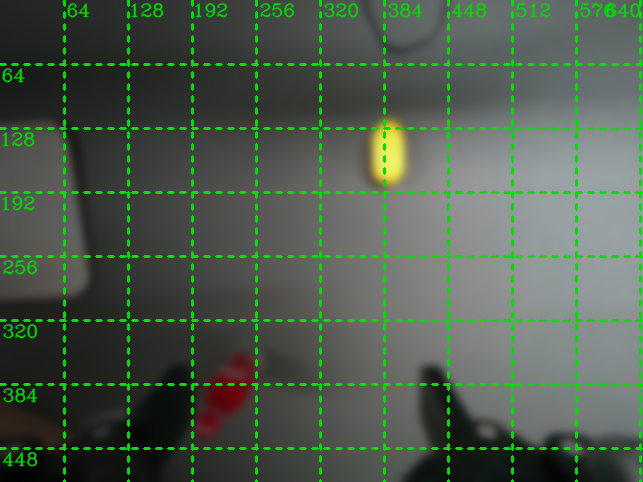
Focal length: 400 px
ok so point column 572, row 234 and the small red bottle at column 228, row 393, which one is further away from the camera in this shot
Point column 572, row 234.
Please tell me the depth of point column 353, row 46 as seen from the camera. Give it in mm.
Approximately 541 millimetres.
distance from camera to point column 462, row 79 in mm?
Approximately 543 millimetres.
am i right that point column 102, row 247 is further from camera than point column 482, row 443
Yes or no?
Yes.
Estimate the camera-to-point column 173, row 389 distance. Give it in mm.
Approximately 126 millimetres.
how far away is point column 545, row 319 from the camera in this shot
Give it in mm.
Approximately 588 millimetres.
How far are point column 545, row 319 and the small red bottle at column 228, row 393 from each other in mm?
Approximately 456 millimetres.
